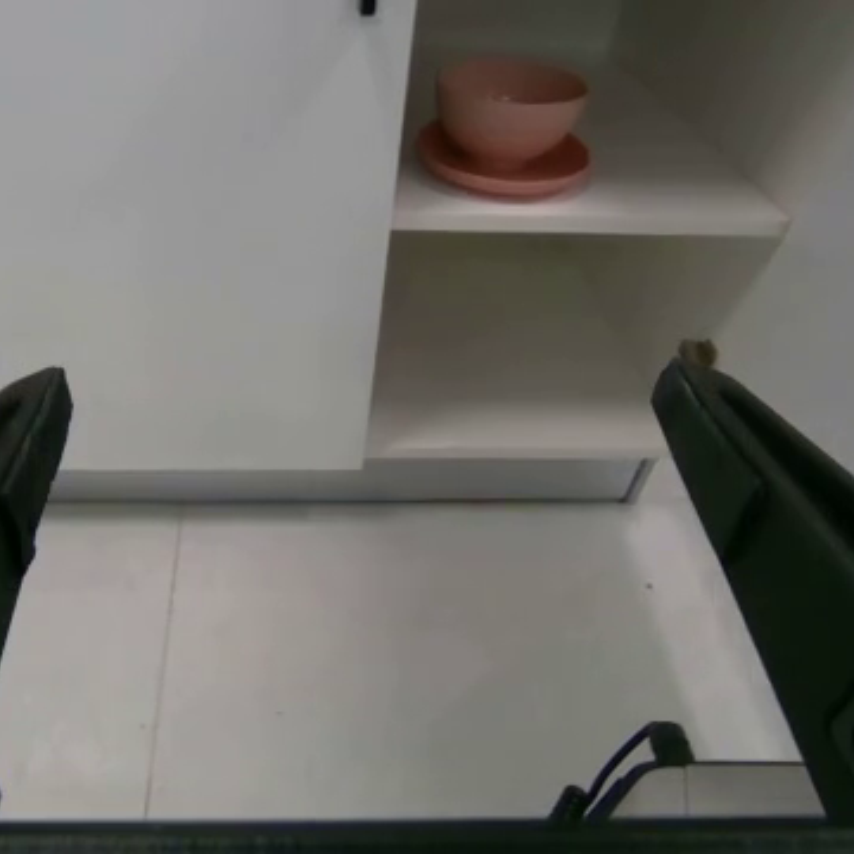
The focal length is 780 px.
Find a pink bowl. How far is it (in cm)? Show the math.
Position in the image: (513, 126)
Edges: (440, 115), (580, 115)
Span in pixels = 580 - 440 = 140 px
Real span ~ 12.8 cm
Distance = focal length * real span / span in pixels = 780 * 12.8 / 140 = 71.3 cm
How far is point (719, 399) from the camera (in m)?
0.113
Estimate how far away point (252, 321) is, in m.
0.738
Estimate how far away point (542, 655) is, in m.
0.830
